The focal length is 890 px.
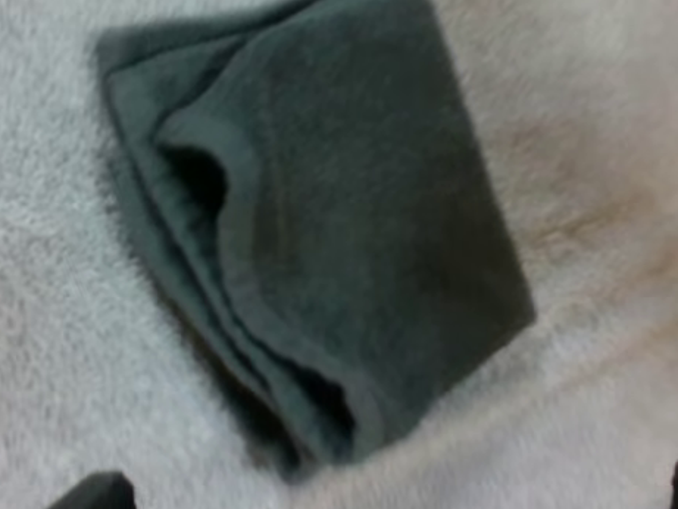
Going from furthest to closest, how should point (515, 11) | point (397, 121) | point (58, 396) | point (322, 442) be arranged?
point (515, 11)
point (397, 121)
point (322, 442)
point (58, 396)

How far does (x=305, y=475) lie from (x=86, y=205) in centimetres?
11.8

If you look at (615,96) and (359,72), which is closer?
(359,72)

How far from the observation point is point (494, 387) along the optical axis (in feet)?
1.247

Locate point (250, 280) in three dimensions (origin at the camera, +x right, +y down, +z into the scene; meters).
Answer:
(-0.029, 0.009, 0.298)

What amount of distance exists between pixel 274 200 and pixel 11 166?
0.084 meters

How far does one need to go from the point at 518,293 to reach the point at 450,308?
0.150ft

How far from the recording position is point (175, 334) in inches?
11.37

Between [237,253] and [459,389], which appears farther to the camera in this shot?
[459,389]

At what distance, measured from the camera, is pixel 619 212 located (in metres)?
0.456

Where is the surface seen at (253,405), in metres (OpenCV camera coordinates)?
(-0.029, 0.051, 0.303)

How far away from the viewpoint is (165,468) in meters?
0.280

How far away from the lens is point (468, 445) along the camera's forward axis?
365 mm

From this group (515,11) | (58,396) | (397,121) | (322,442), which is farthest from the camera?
(515,11)

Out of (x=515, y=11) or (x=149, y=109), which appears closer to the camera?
(x=149, y=109)

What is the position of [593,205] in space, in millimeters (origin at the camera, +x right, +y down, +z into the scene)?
(126, -24, 443)

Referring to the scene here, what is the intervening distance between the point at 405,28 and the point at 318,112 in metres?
0.062

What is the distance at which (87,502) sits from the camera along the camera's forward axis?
3.43 inches

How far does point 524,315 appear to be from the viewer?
0.389 metres

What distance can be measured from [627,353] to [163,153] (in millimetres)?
266

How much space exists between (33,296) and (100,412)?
0.130 ft

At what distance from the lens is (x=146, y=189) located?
0.950 ft

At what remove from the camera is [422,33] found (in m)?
0.364
